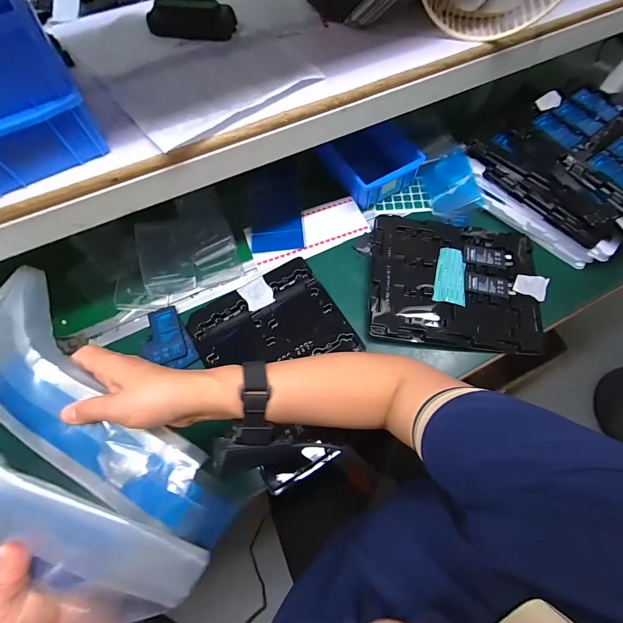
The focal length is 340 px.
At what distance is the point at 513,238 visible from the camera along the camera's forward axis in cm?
57.9

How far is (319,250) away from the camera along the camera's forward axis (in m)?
0.593

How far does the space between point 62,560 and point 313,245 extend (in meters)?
0.491

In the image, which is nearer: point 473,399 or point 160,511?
point 473,399

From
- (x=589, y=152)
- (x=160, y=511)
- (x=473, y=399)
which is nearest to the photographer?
(x=473, y=399)

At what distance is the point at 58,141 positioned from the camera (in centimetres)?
35.7

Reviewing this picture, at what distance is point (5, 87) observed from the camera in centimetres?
30.9

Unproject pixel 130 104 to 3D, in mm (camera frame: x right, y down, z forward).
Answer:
(-205, -236, 422)

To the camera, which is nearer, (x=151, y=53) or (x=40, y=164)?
(x=40, y=164)

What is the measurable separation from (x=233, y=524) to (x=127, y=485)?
0.621 metres

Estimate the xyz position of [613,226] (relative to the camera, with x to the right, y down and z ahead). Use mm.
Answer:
(482, -134, 510)

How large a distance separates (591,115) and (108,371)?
820 millimetres

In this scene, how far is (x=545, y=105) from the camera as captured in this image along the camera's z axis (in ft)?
1.910

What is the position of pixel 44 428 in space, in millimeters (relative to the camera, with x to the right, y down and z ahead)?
(-229, 102, 308)

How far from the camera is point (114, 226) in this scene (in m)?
0.571

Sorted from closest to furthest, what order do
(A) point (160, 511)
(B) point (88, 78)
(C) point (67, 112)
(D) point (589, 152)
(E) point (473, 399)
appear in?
(E) point (473, 399)
(A) point (160, 511)
(C) point (67, 112)
(B) point (88, 78)
(D) point (589, 152)

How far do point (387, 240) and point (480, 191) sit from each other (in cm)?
20.5

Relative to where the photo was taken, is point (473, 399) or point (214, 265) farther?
point (214, 265)

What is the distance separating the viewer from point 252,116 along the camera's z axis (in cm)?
39.9

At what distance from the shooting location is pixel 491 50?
1.487ft

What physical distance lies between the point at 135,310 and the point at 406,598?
1.757ft

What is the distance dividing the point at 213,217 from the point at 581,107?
67.3 cm

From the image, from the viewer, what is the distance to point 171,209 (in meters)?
0.589
